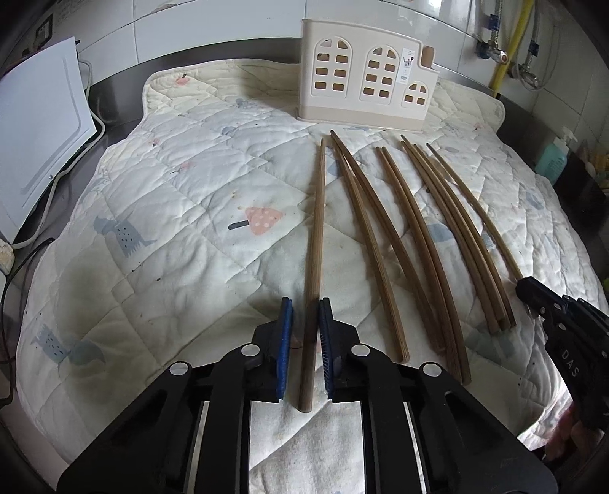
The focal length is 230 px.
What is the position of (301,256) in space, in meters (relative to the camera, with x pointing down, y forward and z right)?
(0.007, 0.149, -0.003)

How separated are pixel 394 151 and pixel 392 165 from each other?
0.040 m

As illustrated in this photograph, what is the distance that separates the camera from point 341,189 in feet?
0.627

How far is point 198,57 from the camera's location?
0.278 metres

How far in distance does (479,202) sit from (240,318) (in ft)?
0.836

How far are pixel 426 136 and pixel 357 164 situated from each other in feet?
0.548

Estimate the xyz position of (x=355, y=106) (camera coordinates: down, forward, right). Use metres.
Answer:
(-0.180, 0.261, 0.063)

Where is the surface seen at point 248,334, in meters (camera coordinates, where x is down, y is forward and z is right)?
(0.048, 0.116, -0.031)

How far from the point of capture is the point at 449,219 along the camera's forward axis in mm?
177

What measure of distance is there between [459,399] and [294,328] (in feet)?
0.296

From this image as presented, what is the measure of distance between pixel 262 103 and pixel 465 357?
0.394 meters

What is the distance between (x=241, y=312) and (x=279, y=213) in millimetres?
78

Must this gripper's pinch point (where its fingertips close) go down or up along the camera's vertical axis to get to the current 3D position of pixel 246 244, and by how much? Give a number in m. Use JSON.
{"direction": "up", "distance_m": 0.035}

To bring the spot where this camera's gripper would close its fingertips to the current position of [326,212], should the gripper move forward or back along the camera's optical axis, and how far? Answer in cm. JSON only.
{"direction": "forward", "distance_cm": 4.4}

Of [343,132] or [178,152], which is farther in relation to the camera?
[343,132]

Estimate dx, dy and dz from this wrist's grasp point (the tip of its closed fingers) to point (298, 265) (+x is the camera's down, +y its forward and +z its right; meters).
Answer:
(-0.023, 0.015, -0.005)

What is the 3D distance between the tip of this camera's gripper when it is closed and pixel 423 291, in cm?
7.5

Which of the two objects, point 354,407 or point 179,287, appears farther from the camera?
point 179,287

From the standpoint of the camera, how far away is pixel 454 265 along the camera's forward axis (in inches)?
5.94

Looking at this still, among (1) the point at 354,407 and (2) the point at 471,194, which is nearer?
(1) the point at 354,407

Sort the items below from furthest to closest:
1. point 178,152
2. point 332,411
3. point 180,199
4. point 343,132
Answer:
1. point 343,132
2. point 178,152
3. point 180,199
4. point 332,411

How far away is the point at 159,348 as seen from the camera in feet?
0.342

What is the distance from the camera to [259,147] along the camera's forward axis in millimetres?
227

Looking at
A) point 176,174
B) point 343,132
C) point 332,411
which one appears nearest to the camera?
point 332,411

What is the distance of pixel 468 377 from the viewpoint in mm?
98

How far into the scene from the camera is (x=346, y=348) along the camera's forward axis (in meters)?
0.079

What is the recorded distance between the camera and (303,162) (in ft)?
0.697
